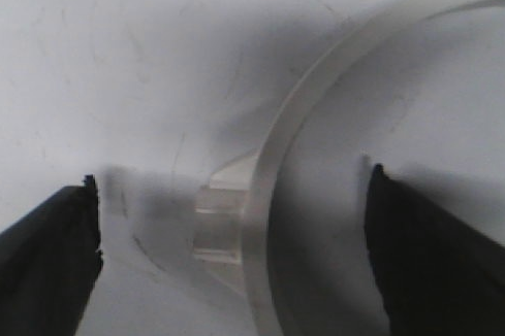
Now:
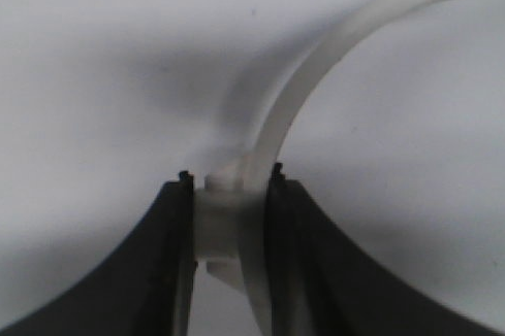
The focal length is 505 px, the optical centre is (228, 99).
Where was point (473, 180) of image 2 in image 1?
out of view
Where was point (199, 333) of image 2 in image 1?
out of view
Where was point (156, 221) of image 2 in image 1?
on the gripper
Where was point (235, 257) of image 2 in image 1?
moved
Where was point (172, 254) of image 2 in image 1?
on the gripper
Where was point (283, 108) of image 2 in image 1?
moved
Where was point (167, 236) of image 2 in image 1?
on the gripper
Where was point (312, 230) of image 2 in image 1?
on the gripper
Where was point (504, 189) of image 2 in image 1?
out of view
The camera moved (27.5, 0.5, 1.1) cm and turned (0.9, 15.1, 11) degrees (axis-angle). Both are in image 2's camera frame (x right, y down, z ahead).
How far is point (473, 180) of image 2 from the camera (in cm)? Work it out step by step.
In image 1: out of view, so can't triangulate
Depth ≈ 17.8 cm
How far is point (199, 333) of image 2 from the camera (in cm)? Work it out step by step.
In image 1: out of view, so can't triangulate
Depth ≈ 16.2 cm
